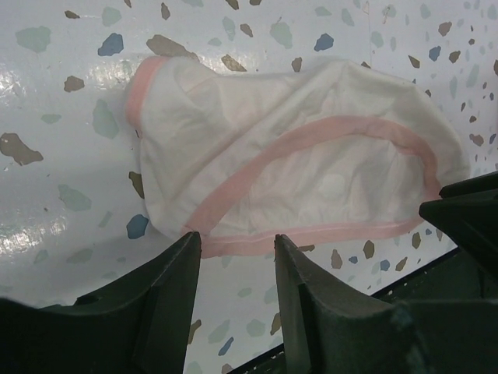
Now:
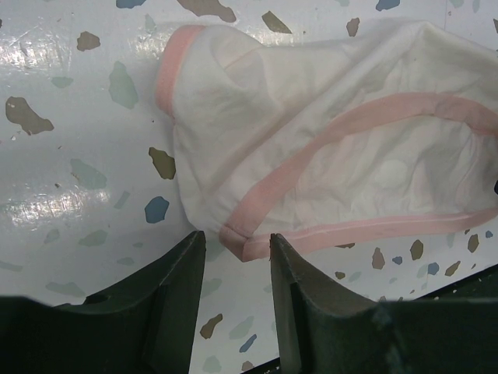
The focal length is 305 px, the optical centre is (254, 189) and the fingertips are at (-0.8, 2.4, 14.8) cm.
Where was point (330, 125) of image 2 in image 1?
[276, 140]
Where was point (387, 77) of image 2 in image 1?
[322, 103]
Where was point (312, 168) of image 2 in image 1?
[263, 179]
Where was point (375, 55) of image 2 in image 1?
[310, 84]
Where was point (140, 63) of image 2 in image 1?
[120, 100]
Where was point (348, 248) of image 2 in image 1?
[309, 251]
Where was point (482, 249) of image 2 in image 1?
[425, 245]
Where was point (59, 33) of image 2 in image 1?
[48, 78]
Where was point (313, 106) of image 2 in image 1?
[261, 124]
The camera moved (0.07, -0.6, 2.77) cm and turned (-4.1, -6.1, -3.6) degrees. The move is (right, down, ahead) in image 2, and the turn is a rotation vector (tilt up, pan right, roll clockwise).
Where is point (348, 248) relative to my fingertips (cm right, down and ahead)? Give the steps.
In image 1: (309, 251)
Lens distortion: small
With the camera's turn undone = (309, 251) rotated by (4.1, 6.1, 3.6) degrees = (339, 234)
Disparity in y = 234 - 248 = -14 px
Pixels from centre = 234 - 189 = 45 px
Depth = (focal length · move down - pixels from centre · move ahead) / disparity = (305 · (-0.6) - 45 · 2.77) / (-14) = (-183 - 124.65) / (-14) = -307.65 / (-14) = 22.0 cm
Right of the camera = (x - centre x) · depth / focal length = (348 - 254) · 22.0 / 305 = 6.8 cm
Down from the camera = (y - centre y) · depth / focal length = (248 - 189) · 22.0 / 305 = 4.3 cm
Offset = (right, down, depth) - fingertips = (6.8, 4.3, 22.0) - (-0.8, 2.4, 14.8) = (7.6, 1.9, 7.2) cm
Between the fingers? no
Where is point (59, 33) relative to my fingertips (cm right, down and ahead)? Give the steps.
In image 1: (48, 78)
Lens distortion: small
With the camera's turn undone = (48, 78) rotated by (4.1, 6.1, 3.6) degrees = (95, 49)
Disparity in x = 95 - 59 = 36 px
Pixels from centre = 95 - 254 = -159 px
Depth = (focal length · move right - pixels from centre · move ahead) / disparity = (305 · 0.07 - (-159) · 2.77) / 36 = (21.35 - (-440.43)) / 36 = 461.78 / 36 = 12.8 cm
Right of the camera = (x - centre x) · depth / focal length = (59 - 254) · 12.8 / 305 = -8.2 cm
Down from the camera = (y - centre y) · depth / focal length = (33 - 189) · 12.8 / 305 = -6.5 cm
Offset = (right, down, depth) - fingertips = (-8.2, -6.5, 12.8) - (-0.8, 2.4, 14.8) = (-7.4, -8.9, -2.0) cm
Between the fingers? no
